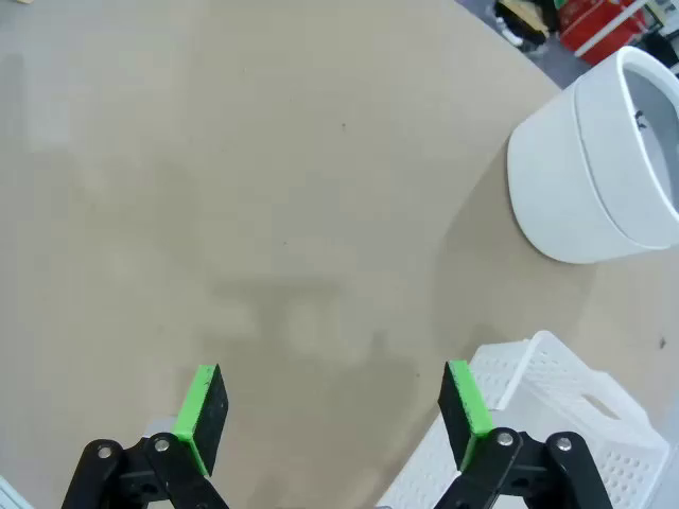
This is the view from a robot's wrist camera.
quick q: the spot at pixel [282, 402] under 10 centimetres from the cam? No
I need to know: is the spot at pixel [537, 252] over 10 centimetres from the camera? Yes
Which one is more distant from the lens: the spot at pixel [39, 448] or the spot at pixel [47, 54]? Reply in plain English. Probably the spot at pixel [47, 54].
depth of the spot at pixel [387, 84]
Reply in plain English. The camera is 28.2 centimetres from the spot at pixel [387, 84].
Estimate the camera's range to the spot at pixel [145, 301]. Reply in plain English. I'd say 23.0 centimetres.
